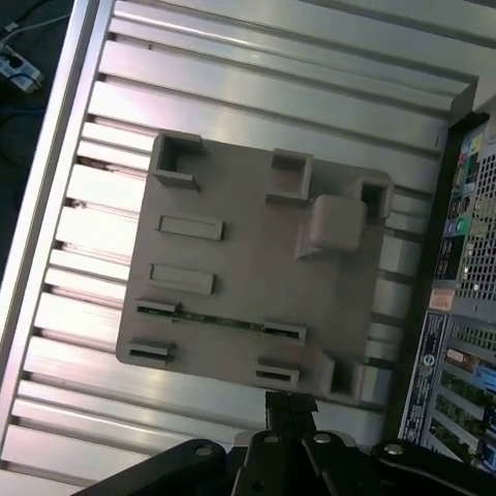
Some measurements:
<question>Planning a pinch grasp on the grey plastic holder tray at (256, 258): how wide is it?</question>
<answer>214 mm</answer>
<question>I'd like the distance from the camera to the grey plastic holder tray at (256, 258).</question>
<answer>361 mm</answer>
